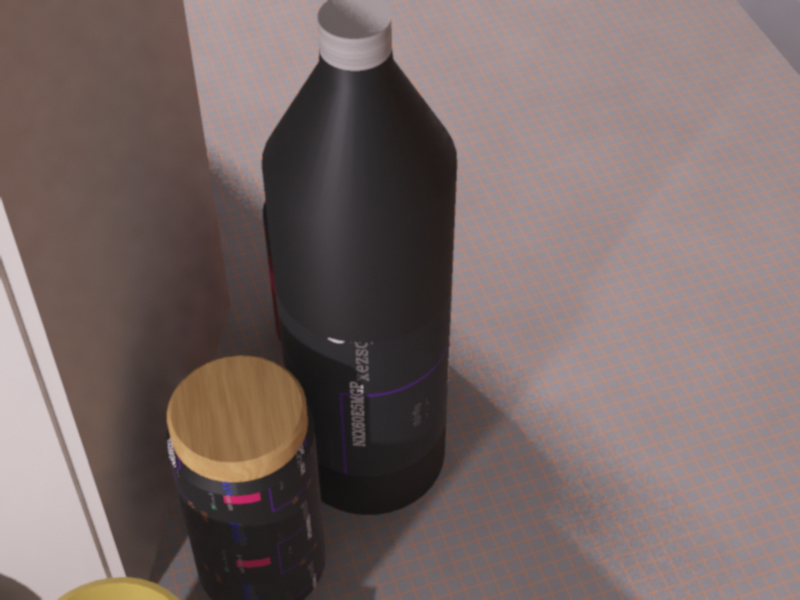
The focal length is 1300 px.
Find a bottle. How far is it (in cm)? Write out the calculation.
Position in the image: (365, 262)
Opposite edges: (272, 257), (452, 257)
Size in pixels = 452 - 272 = 180 px
Real size ≈ 8.4 cm
Depth = focal length × real size / size in pixels = 1300 × 8.4 / 180 = 60.7 cm
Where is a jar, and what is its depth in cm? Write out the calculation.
Position in the image: (248, 479)
Opposite edges: (176, 486), (317, 473)
Size in pixels = √((317 - 176)² + (486 - 473)²) = 142 px
Real size ≈ 6.7 cm
Depth = focal length × real size / size in pixels = 1300 × 6.7 / 142 = 61.3 cm
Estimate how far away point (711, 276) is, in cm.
84.9
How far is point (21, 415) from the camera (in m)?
0.555
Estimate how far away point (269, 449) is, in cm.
58.8
